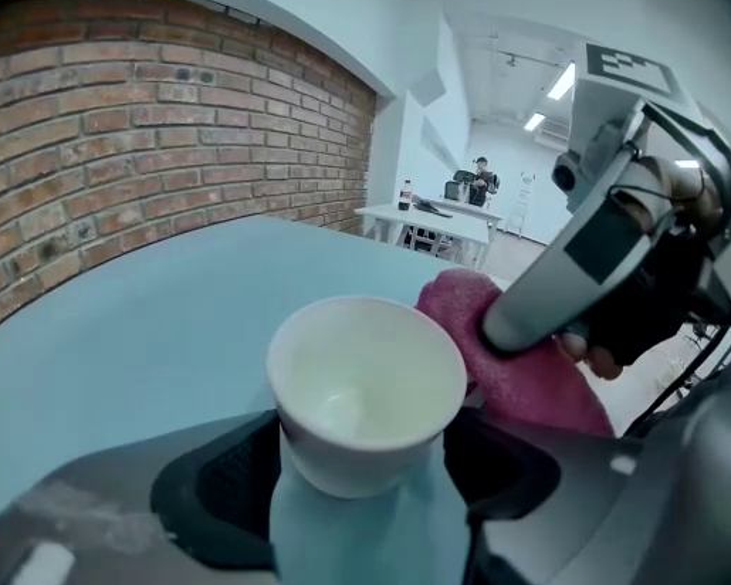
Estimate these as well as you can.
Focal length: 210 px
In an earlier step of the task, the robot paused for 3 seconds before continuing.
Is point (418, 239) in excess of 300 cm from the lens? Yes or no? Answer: no
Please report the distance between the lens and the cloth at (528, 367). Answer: approx. 7.6 cm
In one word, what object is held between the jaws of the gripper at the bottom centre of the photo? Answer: Cup
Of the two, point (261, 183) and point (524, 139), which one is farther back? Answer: point (524, 139)
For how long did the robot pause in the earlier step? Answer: 3 seconds
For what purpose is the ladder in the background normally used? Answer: It is normally used for climbing to reach high places.
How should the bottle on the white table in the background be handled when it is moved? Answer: It should be grasped firmly around its body and kept upright to prevent it from tipping or spilling.
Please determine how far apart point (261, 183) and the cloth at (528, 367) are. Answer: approx. 82.9 cm
